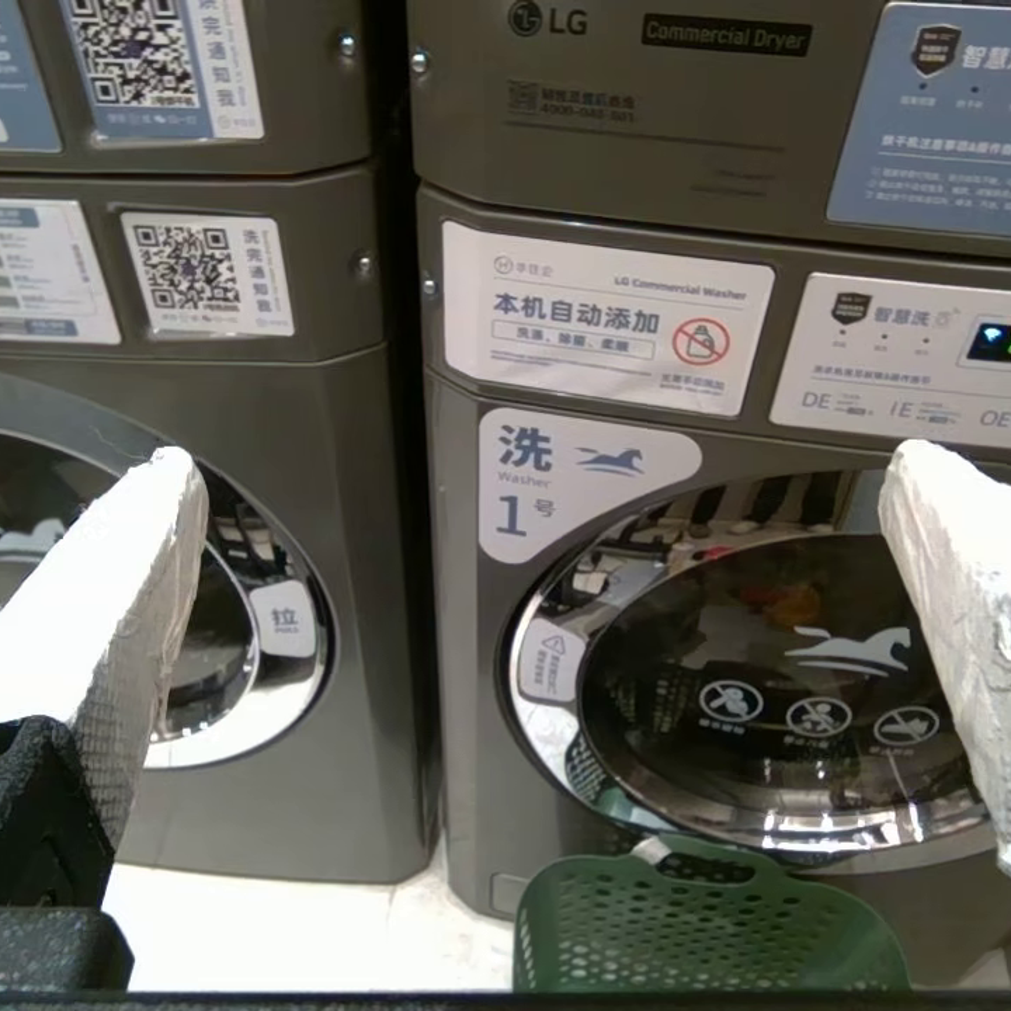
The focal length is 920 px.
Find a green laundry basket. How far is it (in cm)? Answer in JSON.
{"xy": [645, 921], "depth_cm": 92.8}
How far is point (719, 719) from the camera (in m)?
0.815
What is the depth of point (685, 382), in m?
0.565
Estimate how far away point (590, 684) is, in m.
0.801
